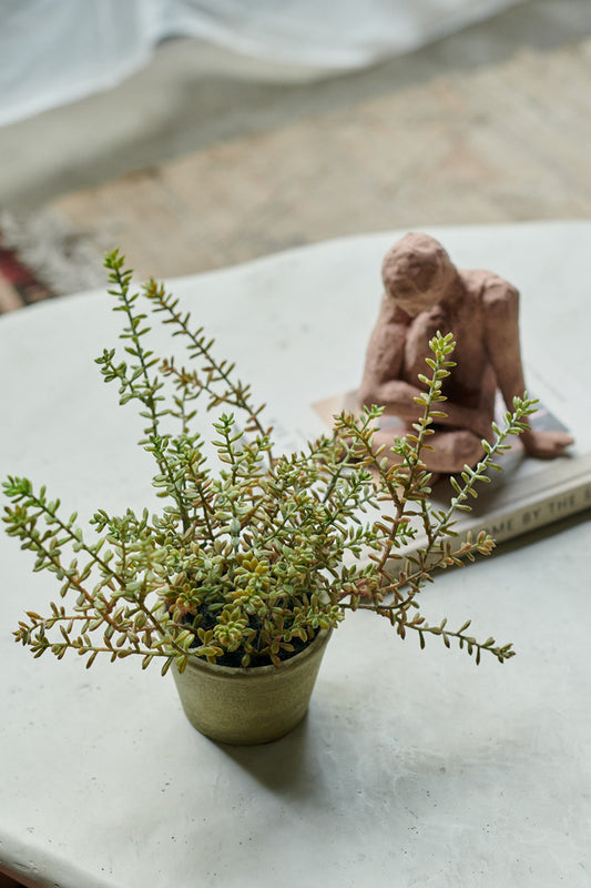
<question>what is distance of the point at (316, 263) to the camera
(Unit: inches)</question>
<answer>57.0 in</answer>
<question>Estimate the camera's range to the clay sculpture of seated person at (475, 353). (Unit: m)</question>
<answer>1.206 m</answer>
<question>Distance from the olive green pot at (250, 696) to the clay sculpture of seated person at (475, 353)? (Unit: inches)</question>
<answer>12.9 in</answer>
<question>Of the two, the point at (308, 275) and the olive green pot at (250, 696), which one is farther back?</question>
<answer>the point at (308, 275)</answer>
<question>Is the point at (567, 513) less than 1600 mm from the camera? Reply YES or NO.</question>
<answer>YES</answer>
